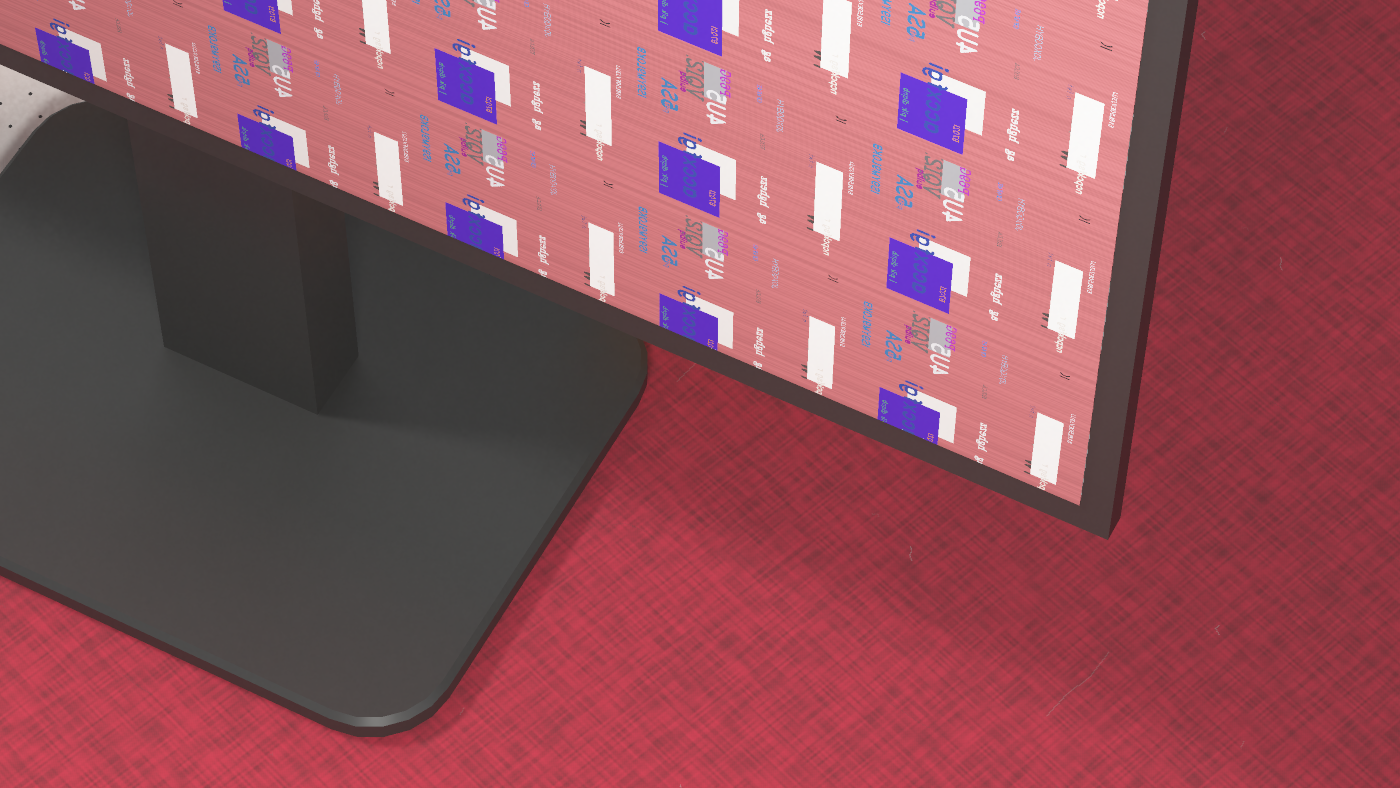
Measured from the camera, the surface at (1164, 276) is 1.40 m away.
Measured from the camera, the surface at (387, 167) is 1.21 m away.
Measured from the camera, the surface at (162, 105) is 1.24 m away.
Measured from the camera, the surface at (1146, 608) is 1.33 m away.
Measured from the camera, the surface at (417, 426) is 1.36 m away.
